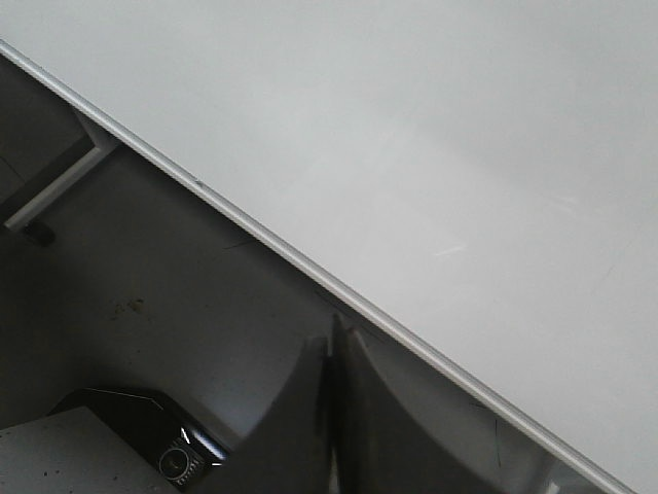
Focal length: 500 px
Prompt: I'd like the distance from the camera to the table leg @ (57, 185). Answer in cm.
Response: 124.0 cm

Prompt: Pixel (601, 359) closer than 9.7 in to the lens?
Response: no

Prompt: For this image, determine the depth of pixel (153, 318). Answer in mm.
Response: 1143 mm

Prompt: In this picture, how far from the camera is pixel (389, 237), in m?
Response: 0.430 m

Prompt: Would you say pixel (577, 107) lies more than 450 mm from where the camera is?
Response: no

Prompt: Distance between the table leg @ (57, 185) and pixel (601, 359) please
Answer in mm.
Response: 1234 mm

